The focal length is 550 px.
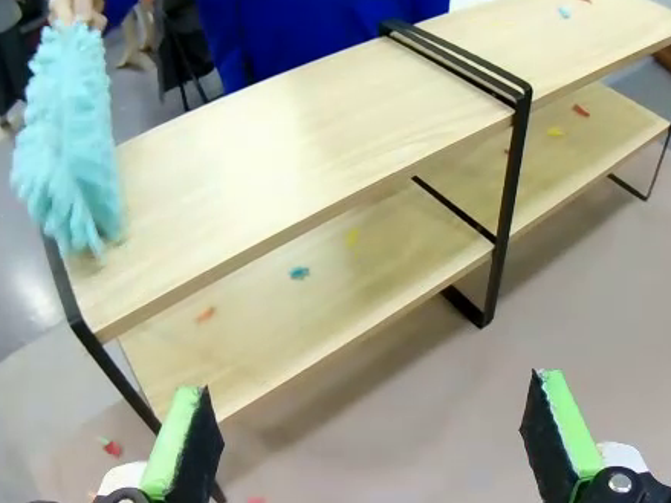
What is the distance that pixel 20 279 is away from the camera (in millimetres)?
1856

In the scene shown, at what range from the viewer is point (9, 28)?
229.0 cm

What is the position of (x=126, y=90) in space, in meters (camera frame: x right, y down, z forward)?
(-1.107, -0.838, 2.699)

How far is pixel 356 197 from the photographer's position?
41.6 centimetres

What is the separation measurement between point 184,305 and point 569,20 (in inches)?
22.06

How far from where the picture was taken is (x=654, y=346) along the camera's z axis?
663 mm

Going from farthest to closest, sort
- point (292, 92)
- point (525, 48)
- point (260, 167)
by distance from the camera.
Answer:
point (525, 48) > point (292, 92) > point (260, 167)

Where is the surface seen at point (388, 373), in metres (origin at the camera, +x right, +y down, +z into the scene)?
(0.066, 0.154, 0.685)

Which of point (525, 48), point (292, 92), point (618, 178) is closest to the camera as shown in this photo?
point (292, 92)

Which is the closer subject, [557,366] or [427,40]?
[427,40]

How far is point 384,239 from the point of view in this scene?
62.5cm

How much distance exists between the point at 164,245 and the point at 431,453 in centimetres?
40.0

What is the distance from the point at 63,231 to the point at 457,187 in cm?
46.4

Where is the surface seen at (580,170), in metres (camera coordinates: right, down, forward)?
(0.319, -0.107, 0.673)

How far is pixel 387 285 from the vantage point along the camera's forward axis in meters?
0.579

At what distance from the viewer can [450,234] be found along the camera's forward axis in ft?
2.036

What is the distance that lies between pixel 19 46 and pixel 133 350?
2586mm

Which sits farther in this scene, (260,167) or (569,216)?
(569,216)

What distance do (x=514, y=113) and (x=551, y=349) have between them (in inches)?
13.97

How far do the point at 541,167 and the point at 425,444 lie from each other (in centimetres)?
38.0

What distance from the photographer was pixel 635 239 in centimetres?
79.2

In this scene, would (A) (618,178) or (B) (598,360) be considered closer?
(B) (598,360)

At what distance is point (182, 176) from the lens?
0.438 m
